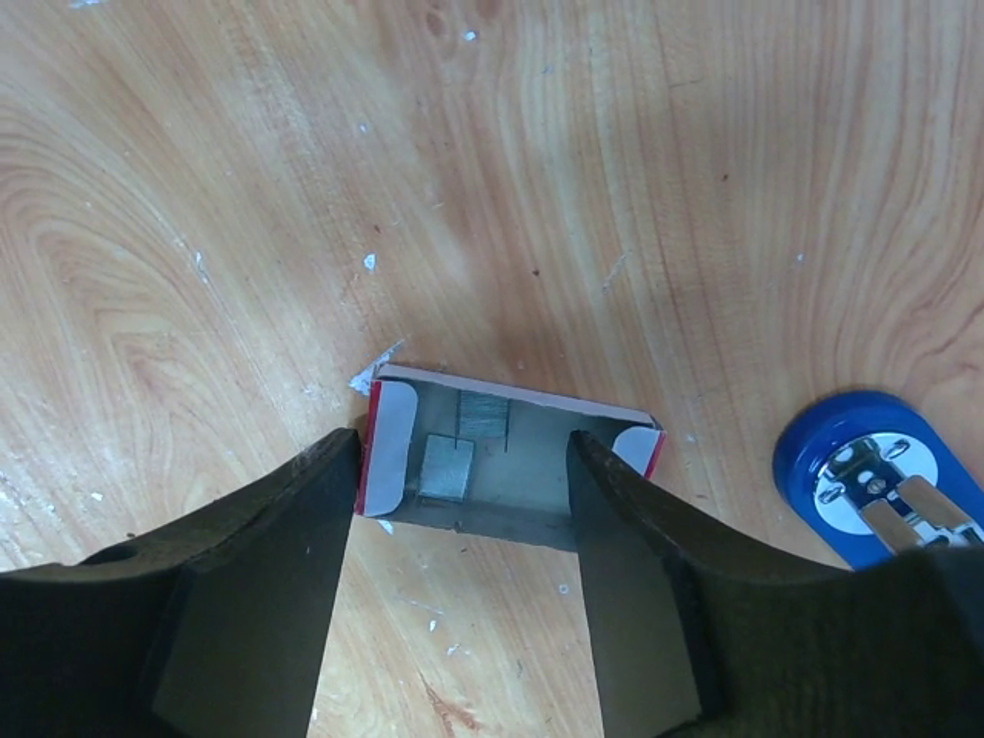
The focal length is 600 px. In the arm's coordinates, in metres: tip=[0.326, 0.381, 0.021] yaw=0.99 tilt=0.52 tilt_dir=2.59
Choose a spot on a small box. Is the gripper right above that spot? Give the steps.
Small box: at (466, 454)
Going straight down, the gripper lands at: (461, 443)
Error right in the picture: about 0.001 m
Error up in the picture: about -0.003 m
Picture right, in the arm's axes = (cos(yaw), sin(yaw)) = (cos(0.99), sin(0.99)) = (0.549, 0.836)
Picture up, in the arm's axes = (-sin(yaw), cos(yaw)) = (-0.836, 0.549)
Move = error right * picture right + error up * picture up = 0.001 * (0.549, 0.836) + (-0.003) * (-0.836, 0.549) = (0.003, -0.001) m
Target = tip + move = (0.326, 0.381) + (0.003, -0.001) = (0.329, 0.380) m
Distance to move = sqrt(0.003^2 + (-0.001)^2) = 0.003 m
Lined up (within 0.02 m)? 0.003 < 0.02, so yes
